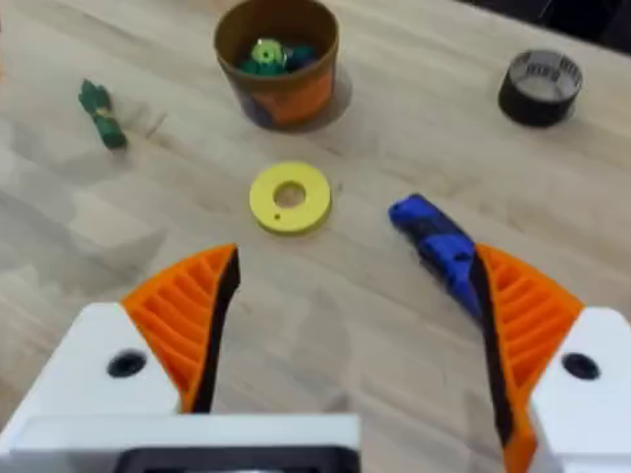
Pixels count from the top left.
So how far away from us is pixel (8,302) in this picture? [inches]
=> Pixel (8,302) sits about 20.3 inches away.
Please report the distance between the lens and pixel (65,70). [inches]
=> The depth is 26.0 inches.
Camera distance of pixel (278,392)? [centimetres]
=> Maybe 45.3 centimetres.
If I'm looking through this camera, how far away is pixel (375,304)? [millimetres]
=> I'd estimate 483 millimetres.
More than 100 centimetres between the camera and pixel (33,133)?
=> no
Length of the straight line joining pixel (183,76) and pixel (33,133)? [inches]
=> About 7.7 inches apart.
